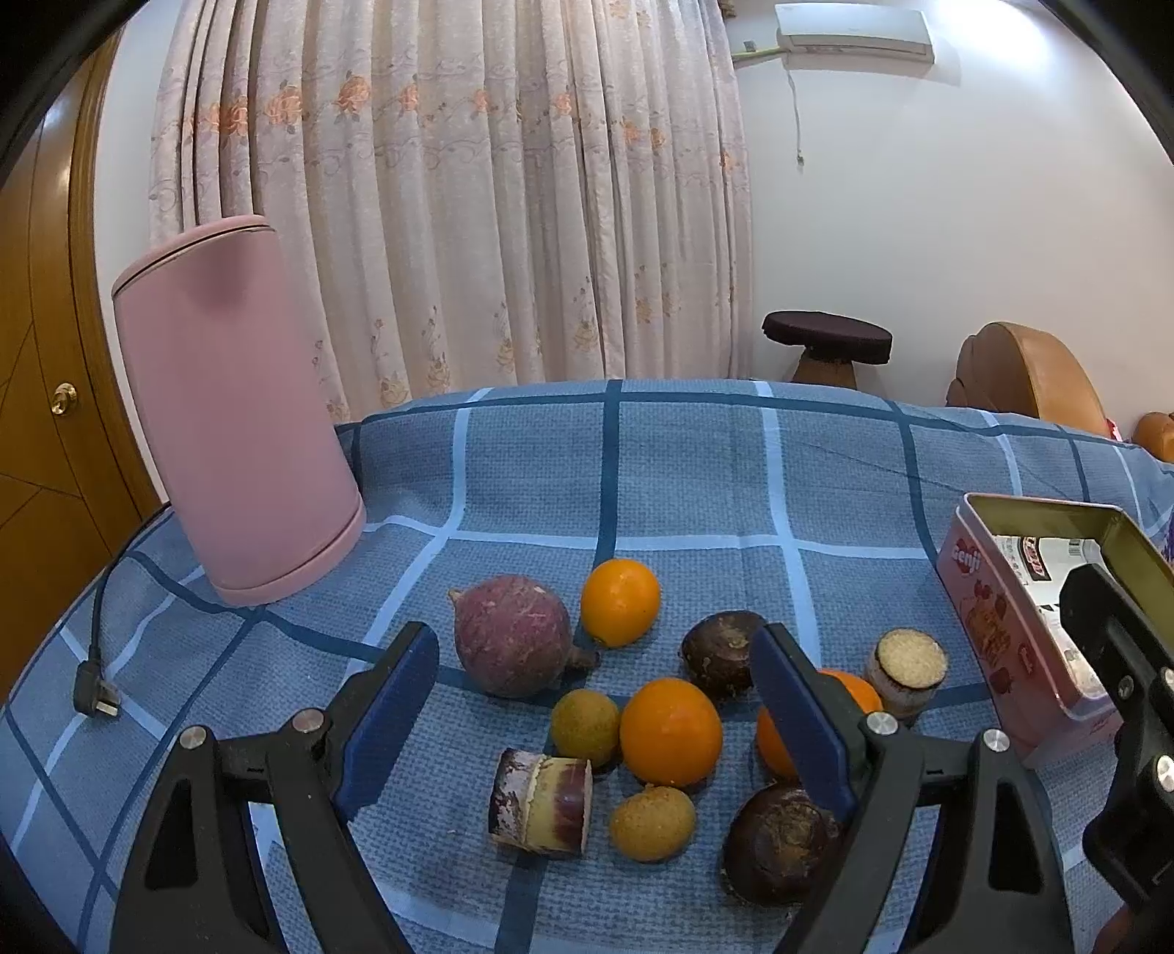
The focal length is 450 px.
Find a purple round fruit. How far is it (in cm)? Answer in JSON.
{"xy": [510, 635], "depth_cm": 15.2}
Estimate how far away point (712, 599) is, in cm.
21.4
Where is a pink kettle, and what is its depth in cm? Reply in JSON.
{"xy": [235, 412], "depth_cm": 18.6}
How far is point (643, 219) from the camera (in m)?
1.37
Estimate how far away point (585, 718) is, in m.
0.14
